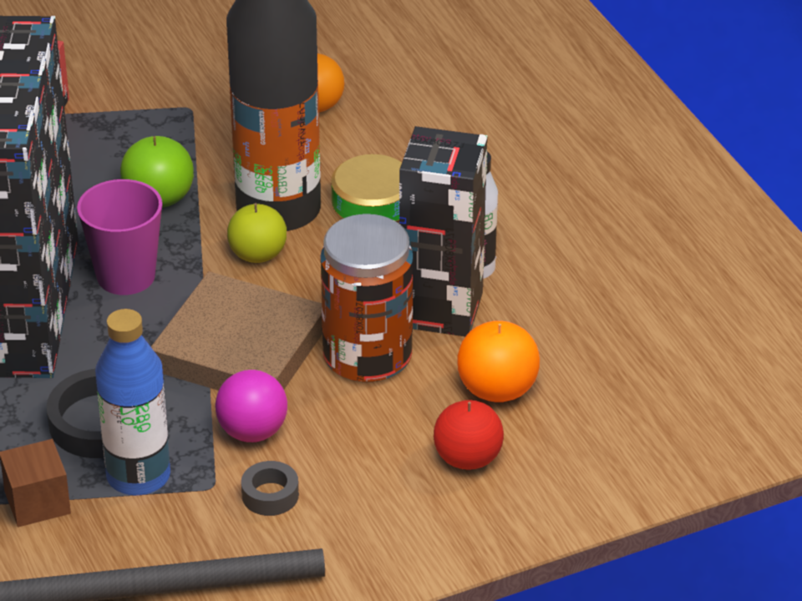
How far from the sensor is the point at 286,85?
2.49 metres

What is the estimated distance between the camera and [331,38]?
9.419 feet

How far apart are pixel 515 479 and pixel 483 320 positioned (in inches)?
8.81

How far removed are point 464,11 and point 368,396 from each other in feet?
2.15

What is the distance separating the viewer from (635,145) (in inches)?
107.09

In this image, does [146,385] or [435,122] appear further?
[435,122]

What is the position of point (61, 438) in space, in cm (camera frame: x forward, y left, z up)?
(235.5, 31.3, -12.7)

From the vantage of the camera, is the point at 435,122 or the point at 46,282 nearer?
the point at 46,282

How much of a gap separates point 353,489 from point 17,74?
1.607ft

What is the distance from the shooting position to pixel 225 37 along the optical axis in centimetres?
287.3

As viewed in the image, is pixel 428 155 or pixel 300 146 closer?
pixel 428 155

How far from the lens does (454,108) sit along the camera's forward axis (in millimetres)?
2771

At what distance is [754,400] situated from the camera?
241.6 cm

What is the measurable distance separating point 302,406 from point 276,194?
0.27m

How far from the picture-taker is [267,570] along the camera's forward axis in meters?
2.22

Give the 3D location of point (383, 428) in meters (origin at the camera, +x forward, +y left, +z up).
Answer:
(2.386, 0.017, -0.120)

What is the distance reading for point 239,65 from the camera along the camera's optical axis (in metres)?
2.49
